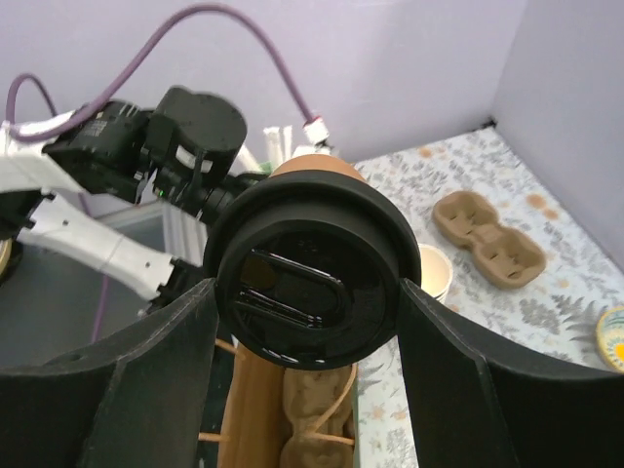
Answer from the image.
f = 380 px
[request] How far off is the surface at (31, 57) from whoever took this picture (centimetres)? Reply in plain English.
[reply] In camera coordinates, the surface at (31, 57) has a depth of 56.6 centimetres.
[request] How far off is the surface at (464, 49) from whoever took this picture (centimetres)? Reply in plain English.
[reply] In camera coordinates, the surface at (464, 49) has a depth of 78.8 centimetres.
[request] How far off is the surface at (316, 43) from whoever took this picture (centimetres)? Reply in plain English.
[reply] In camera coordinates, the surface at (316, 43) has a depth of 68.4 centimetres.
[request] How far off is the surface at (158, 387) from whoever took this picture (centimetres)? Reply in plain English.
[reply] In camera coordinates, the surface at (158, 387) has a depth of 8.3 centimetres.
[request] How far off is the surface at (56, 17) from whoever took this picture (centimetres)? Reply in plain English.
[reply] In camera coordinates, the surface at (56, 17) has a depth of 53.7 centimetres.
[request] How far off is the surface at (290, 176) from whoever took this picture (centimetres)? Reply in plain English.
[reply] In camera coordinates, the surface at (290, 176) has a depth of 13.8 centimetres.
